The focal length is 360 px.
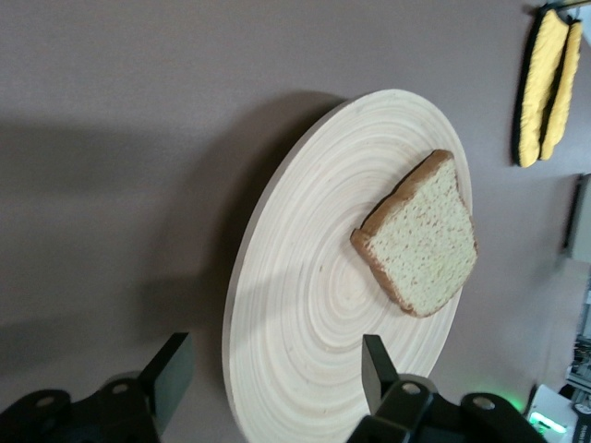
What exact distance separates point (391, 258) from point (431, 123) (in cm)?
11.9

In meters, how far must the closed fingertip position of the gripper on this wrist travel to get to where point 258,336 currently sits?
0.060

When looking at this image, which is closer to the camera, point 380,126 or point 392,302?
point 380,126

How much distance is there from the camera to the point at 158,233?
0.197m

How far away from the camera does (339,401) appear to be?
1.017 ft

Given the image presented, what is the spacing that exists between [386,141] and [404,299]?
5.86 inches

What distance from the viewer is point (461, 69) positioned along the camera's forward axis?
0.405m

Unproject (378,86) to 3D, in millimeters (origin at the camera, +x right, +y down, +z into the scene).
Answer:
(69, -121, 310)

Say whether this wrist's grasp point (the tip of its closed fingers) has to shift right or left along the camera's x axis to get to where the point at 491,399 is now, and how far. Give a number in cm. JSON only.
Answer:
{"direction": "right", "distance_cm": 6.6}

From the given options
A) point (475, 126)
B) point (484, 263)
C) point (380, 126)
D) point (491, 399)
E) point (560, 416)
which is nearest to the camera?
point (491, 399)

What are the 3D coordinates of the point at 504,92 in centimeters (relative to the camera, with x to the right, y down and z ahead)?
(29.3, -18.9, 50.5)

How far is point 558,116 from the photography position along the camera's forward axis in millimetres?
589

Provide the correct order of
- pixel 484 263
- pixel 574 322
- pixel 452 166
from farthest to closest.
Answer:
pixel 574 322
pixel 484 263
pixel 452 166

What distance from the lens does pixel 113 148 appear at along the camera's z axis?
0.174 metres

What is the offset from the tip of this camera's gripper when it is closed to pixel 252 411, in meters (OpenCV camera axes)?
(-0.018, 0.053, 0.057)

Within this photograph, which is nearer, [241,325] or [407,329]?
[241,325]

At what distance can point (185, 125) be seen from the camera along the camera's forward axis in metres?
0.197

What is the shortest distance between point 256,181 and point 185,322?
0.100 metres

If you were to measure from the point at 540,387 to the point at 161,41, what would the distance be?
4.367 ft

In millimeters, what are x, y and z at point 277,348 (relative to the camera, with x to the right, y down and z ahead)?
(-15, 85, 248)

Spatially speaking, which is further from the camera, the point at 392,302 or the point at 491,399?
the point at 392,302

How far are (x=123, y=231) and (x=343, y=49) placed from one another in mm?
206

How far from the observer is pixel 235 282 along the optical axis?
0.615 feet

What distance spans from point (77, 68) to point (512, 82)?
56.3cm

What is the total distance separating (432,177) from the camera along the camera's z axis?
30.4 cm

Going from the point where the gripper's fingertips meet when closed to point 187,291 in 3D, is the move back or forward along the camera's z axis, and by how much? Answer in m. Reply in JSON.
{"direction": "forward", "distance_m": 0.052}

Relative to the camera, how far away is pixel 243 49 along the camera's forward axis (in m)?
0.213
